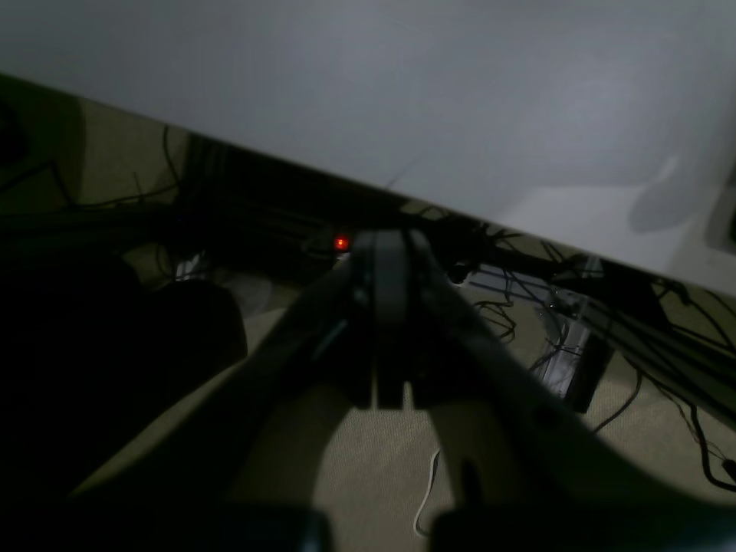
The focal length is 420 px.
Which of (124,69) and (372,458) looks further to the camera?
(372,458)

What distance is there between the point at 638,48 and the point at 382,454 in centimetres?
102.8

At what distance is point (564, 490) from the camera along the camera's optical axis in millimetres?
50

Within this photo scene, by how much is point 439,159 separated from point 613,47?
0.234 feet

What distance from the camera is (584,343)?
85.5 centimetres

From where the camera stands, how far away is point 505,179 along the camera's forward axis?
15.2cm

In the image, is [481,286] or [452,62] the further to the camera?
[481,286]

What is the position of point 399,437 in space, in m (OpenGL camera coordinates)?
(0.079, -0.396, -1.012)

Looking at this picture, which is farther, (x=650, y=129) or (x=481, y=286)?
(x=481, y=286)

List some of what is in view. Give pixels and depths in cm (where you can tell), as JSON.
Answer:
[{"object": "table", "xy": [424, 93], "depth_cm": 15.1}, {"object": "red light", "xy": [342, 242]}]

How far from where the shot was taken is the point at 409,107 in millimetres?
152

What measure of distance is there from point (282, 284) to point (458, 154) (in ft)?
2.69

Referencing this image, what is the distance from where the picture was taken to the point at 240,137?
15.8 cm

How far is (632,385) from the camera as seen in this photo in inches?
37.03

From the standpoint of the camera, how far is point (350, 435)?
3.367 ft

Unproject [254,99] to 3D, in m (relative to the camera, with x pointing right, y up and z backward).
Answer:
(-0.042, 0.065, -0.155)

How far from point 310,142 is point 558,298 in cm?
81.4

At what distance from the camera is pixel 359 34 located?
0.15 m
